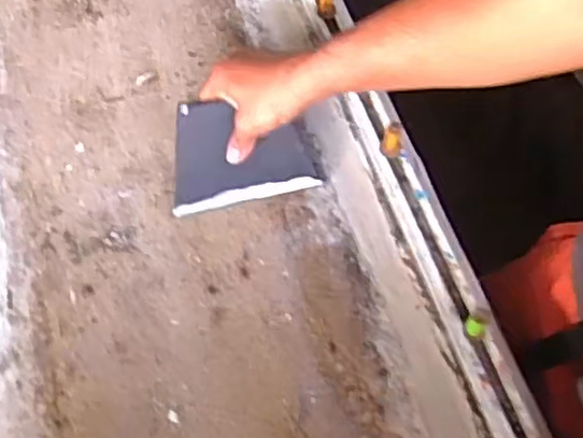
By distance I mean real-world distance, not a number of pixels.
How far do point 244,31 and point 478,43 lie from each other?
0.362m

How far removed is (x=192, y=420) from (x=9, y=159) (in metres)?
0.345

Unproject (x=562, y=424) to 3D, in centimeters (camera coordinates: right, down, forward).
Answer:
(23.6, 17.8, 64.4)

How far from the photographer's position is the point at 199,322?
2.111 feet

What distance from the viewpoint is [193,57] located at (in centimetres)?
76.2

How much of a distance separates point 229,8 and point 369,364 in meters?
0.437

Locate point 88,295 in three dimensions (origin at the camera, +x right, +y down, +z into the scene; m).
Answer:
(-0.198, 0.073, 0.659)

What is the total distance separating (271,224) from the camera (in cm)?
68.2

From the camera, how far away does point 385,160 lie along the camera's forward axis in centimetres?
66.7

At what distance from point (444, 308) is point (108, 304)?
31.3 centimetres

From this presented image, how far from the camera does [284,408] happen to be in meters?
0.614

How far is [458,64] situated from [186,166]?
27.3 centimetres

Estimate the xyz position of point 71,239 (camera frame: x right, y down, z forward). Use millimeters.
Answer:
(-224, 20, 681)

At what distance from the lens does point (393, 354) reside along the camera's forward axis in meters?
0.627

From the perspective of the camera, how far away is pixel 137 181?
705 mm

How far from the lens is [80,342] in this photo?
64.1cm

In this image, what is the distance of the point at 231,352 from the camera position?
633mm

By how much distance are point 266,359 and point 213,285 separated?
3.38 inches
